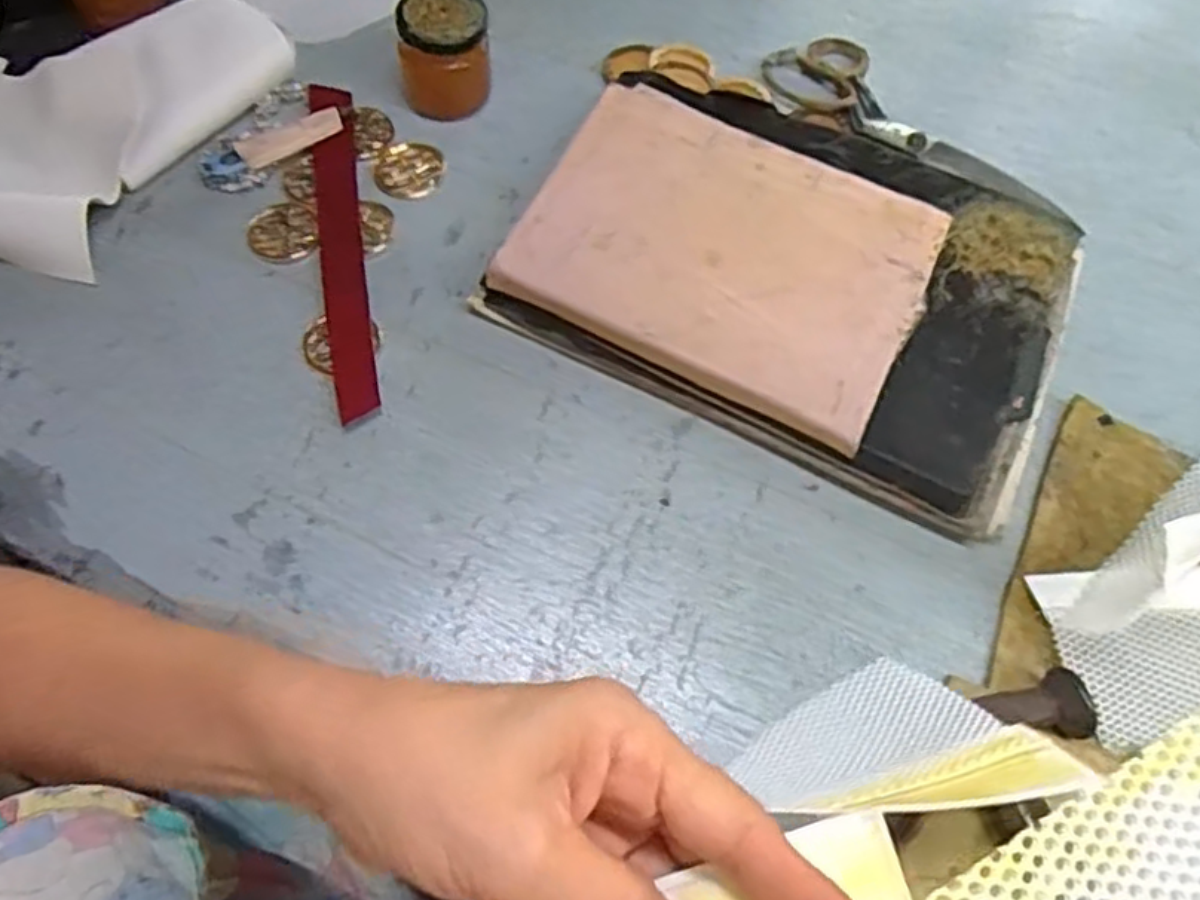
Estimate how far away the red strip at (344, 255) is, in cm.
56.1
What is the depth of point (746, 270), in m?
0.50
